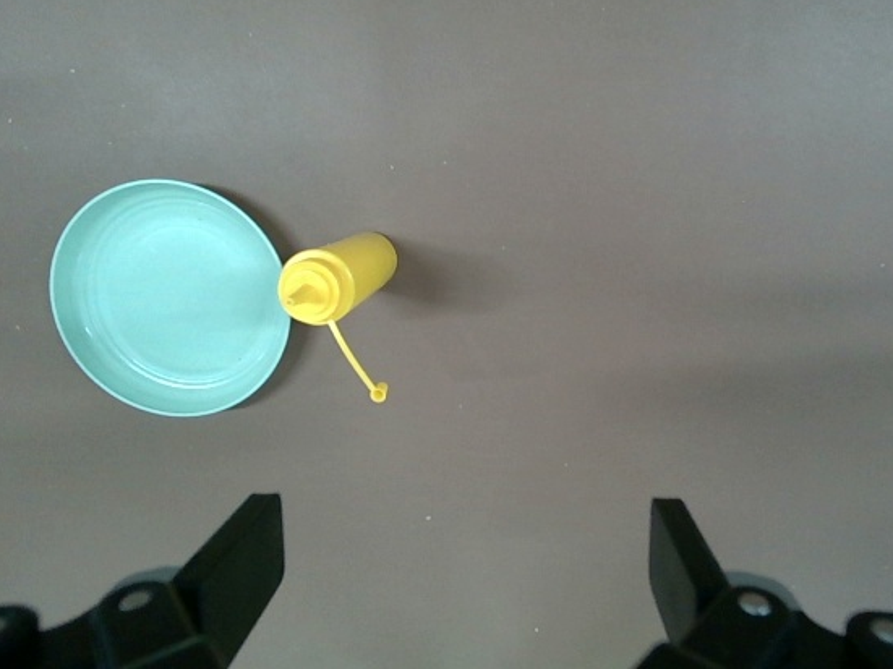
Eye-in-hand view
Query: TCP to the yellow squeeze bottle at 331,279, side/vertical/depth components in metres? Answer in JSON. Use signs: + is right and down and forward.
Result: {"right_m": -0.095, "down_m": -0.037, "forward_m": 0.215}
